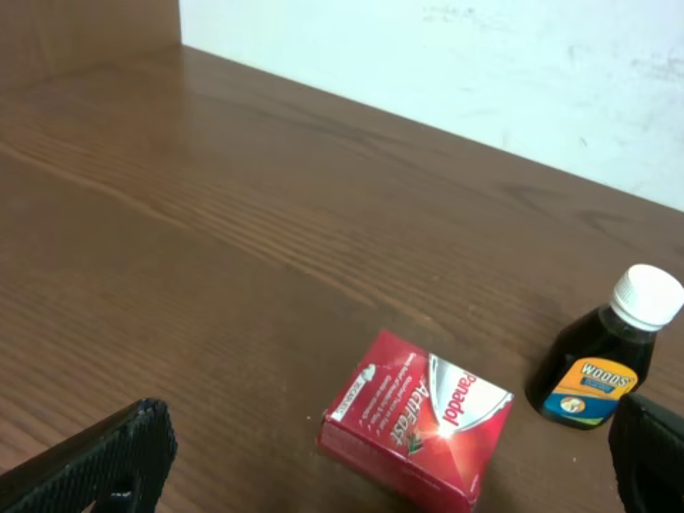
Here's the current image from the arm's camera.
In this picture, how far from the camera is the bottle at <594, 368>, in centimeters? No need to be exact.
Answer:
26 cm
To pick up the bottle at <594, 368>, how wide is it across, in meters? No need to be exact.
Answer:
0.05 m
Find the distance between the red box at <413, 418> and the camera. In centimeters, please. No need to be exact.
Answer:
24 cm
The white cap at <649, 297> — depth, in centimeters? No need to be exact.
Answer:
23 cm
